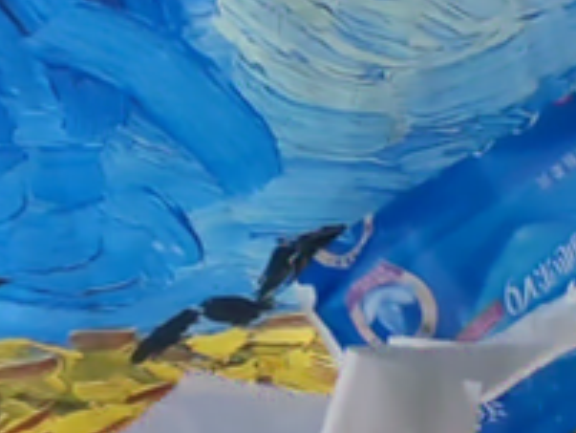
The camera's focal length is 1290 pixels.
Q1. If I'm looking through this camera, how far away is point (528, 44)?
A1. In camera coordinates, point (528, 44) has a depth of 45.3 centimetres.

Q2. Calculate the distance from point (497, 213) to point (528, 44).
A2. The distance of point (497, 213) from point (528, 44) is about 7.0 centimetres.

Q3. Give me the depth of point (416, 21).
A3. The depth of point (416, 21) is 45.4 centimetres.

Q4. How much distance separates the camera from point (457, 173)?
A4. Point (457, 173) lies at roughly 42.9 centimetres from the camera.

